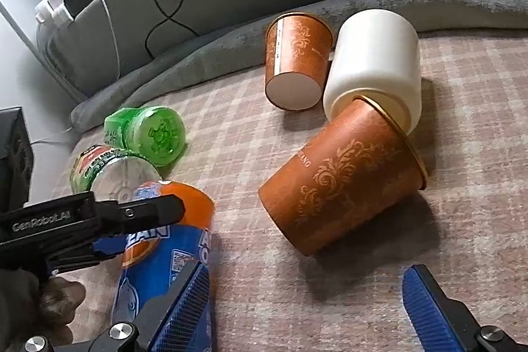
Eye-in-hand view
- Would the orange patterned cup near 360,166 lead if the orange paper cup near 299,41 and the orange patterned cup near 360,166 got reeled in toward the camera together?
= yes
- Would rotating the camera to the left push the orange patterned cup near 360,166 further from the centre of view?
= yes
- If you slide a sheet of paper down over the printed photo from its top edge, which of the orange paper cup near 299,41 or the orange patterned cup near 360,166 gets hidden first?
= the orange paper cup
- Which side of centre, left or right, is the only one the orange patterned cup near 360,166 is present in?
= right
- In a camera frame with z pointing forward, is the z-offset from the orange patterned cup near 360,166 to the orange paper cup near 299,41 negative or positive?
= positive
